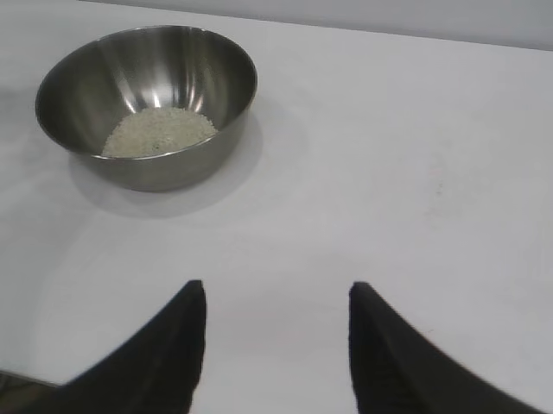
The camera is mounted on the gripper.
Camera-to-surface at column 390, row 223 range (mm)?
386 millimeters
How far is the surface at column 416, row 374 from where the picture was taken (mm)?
77 millimeters
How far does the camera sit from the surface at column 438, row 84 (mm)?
516 millimeters
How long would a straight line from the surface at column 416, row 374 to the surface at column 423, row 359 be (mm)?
6 millimeters
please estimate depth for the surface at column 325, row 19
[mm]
632 millimeters
